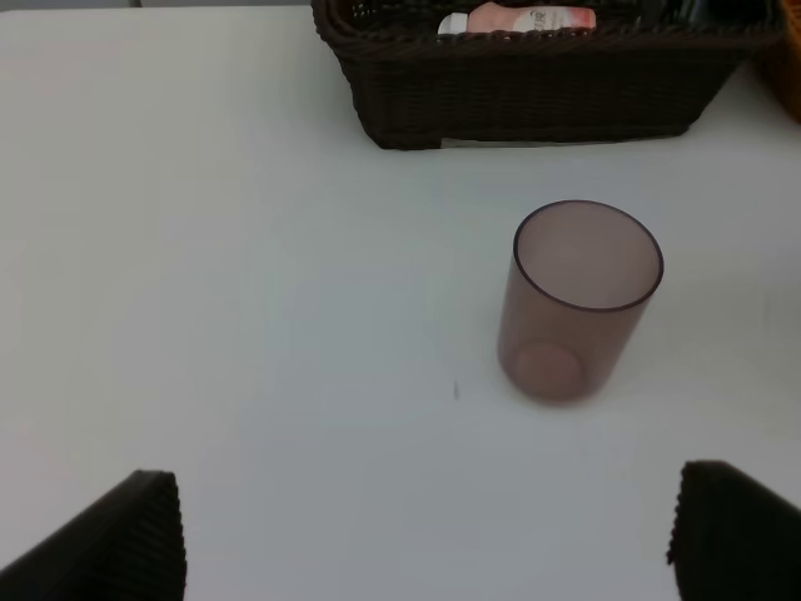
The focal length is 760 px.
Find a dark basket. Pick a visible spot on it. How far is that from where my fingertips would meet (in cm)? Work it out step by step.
Where the fingertips would meet: at (427, 490), depth: about 12.4 cm
Dark basket: at (540, 94), depth: about 49.4 cm
Ahead = object depth - fingertip depth = 49.4 - 12.4 = 37.0 cm
Right of the fingertips: about 8.3 cm
Down from the fingertips: about -16.7 cm
Total distance = sqrt(ahead^2 + right^2 + down^2) = sqrt(37.0^2 + 8.3^2 + (-16.7)^2) = 41.4 cm
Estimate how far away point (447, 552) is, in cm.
35.9
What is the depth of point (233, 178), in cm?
50.6
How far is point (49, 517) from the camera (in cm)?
36.1
